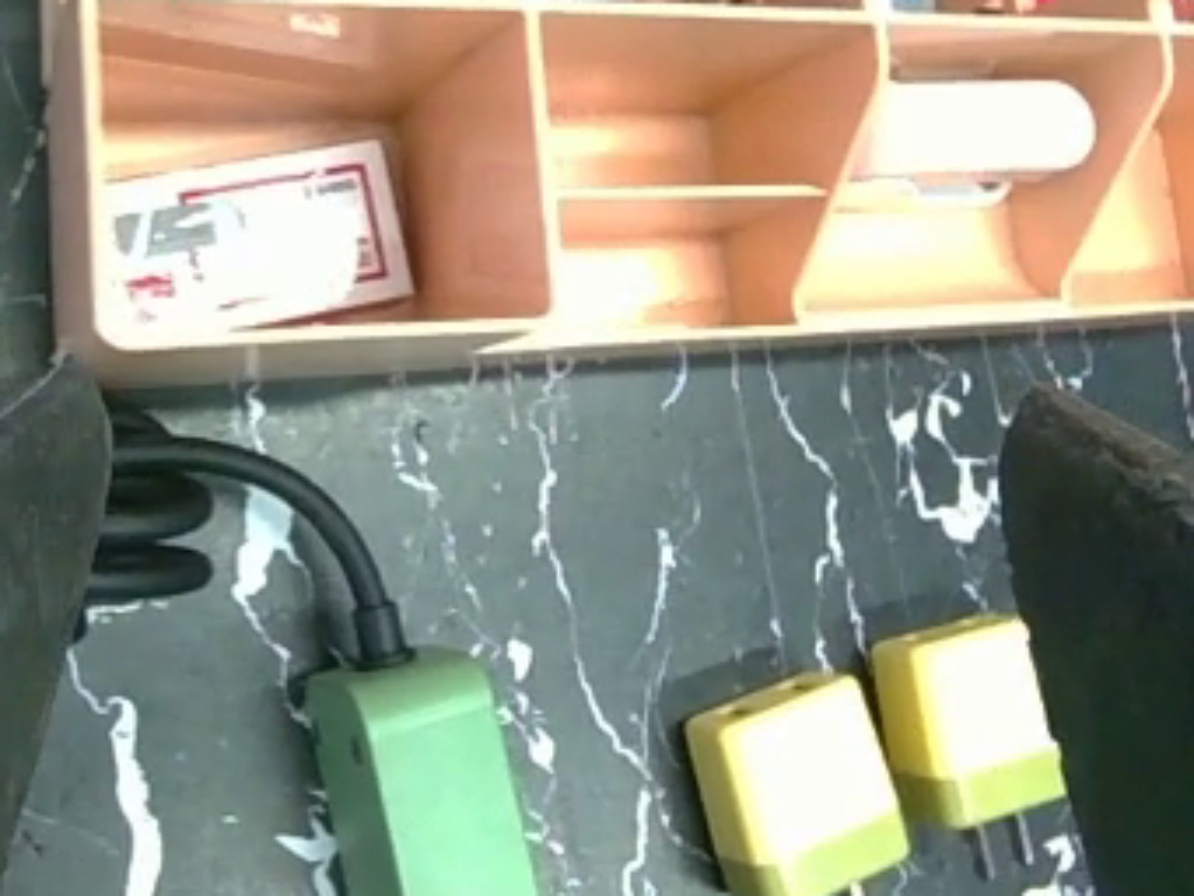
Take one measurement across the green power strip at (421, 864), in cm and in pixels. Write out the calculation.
Real size: about 3.9 cm
Edges: (346, 881), (527, 841)
Apparent size = sqrt((527 - 346)^2 + (881 - 841)^2) = 185 px
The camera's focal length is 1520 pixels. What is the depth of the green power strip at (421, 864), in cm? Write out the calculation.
Depth = focal length * real size / apparent size = 1520 * 3.9 / 185 = 32.0 cm
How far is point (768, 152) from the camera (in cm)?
36.2
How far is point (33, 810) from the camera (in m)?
0.313
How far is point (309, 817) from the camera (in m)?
0.333
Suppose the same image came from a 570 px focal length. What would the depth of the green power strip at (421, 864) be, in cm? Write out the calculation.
Depth = focal length * real size / apparent size = 570 * 3.9 / 185 = 12.0 cm
